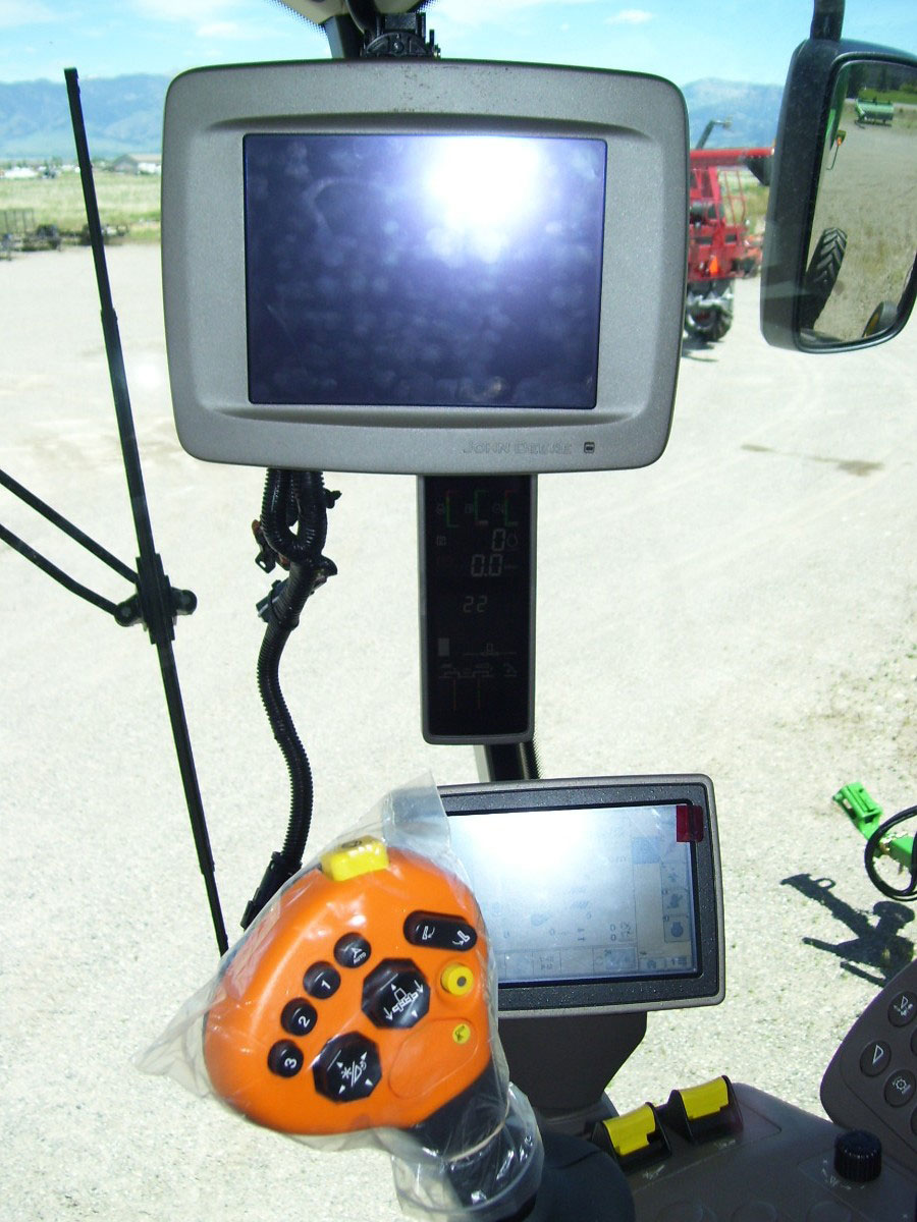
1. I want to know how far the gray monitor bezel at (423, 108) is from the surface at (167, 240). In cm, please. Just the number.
15.8
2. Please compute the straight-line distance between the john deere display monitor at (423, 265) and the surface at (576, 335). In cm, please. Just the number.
9.6
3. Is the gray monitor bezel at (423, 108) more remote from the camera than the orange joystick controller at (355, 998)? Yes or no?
yes
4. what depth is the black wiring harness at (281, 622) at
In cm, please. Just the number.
135.1
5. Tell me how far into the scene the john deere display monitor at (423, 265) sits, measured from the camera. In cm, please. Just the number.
102.7
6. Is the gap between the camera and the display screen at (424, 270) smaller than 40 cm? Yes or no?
no
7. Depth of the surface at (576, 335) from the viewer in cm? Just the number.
105.3
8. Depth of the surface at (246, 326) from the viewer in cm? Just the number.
104.4
